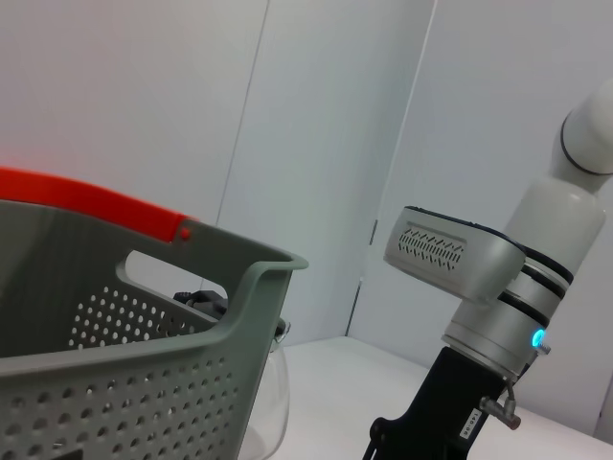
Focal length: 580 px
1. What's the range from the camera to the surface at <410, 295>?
Approx. 96.0 cm.
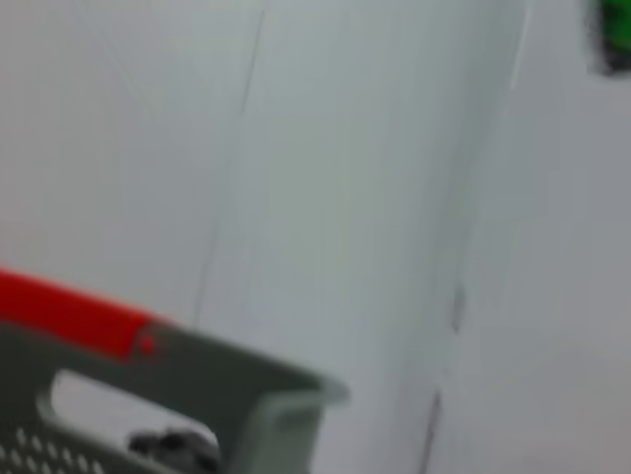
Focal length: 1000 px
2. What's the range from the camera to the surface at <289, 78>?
Approx. 72.6 cm.
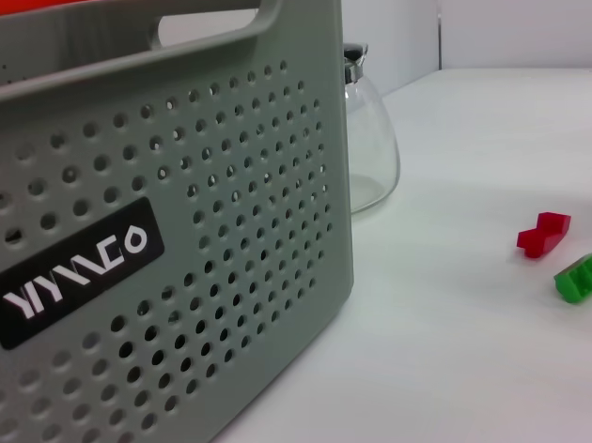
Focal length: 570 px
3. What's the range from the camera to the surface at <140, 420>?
Approx. 19.8 cm.
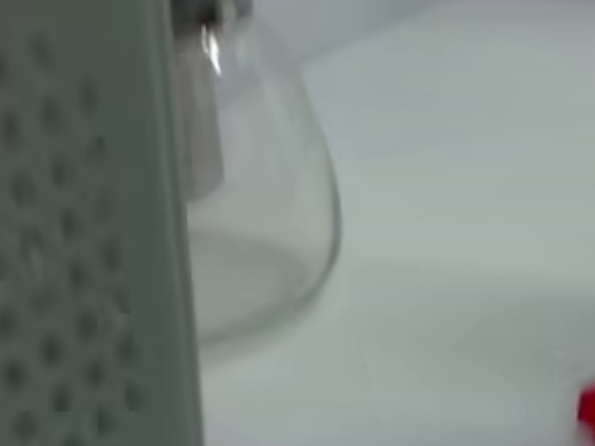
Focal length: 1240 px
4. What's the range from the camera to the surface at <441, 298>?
Approx. 43.2 cm.
